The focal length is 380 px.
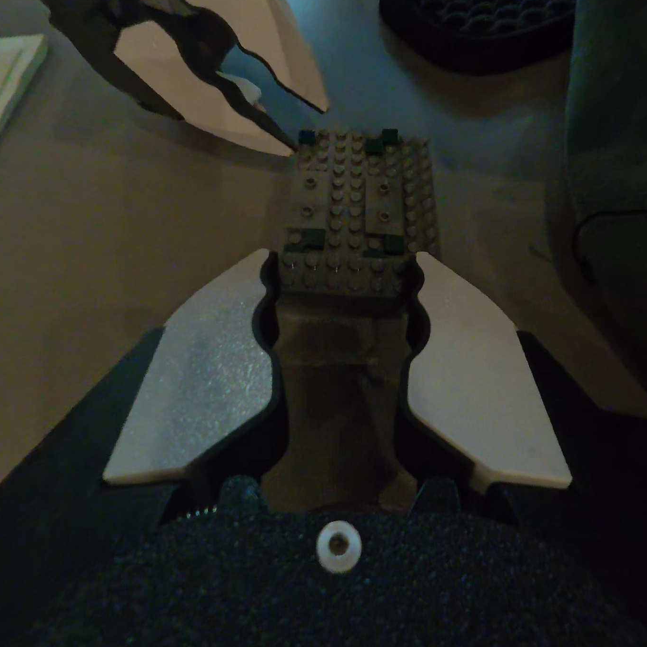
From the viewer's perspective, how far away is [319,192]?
0.162 m

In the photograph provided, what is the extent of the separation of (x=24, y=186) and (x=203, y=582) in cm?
25.0

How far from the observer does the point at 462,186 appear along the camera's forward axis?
199 mm

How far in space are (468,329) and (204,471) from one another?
2.50 inches

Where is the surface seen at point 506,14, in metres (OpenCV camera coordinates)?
(0.119, -0.201, 0.222)

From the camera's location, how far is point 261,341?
3.90 inches

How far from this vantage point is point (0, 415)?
17.1 cm

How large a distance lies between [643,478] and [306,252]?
118 mm

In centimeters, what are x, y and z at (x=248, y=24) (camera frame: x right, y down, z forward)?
(-3.1, -12.5, 14.9)

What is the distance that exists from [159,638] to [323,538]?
20 mm

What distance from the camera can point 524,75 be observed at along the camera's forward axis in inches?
8.94

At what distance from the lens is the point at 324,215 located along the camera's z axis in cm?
15.6

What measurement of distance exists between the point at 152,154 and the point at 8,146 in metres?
0.087

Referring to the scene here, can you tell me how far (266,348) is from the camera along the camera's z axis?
4.18 inches

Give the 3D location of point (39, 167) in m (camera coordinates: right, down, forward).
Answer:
(-0.161, -0.091, 0.221)

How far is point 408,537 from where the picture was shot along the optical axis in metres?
0.053

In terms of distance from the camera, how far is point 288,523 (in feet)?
0.181

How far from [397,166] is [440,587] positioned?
16.2 centimetres
